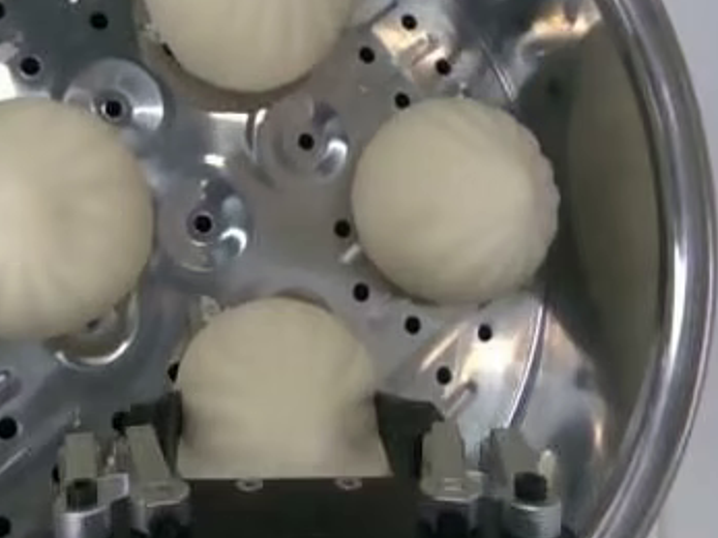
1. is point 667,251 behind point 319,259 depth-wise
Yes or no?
No.
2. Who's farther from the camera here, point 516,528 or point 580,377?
point 580,377
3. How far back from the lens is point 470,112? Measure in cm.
23.4
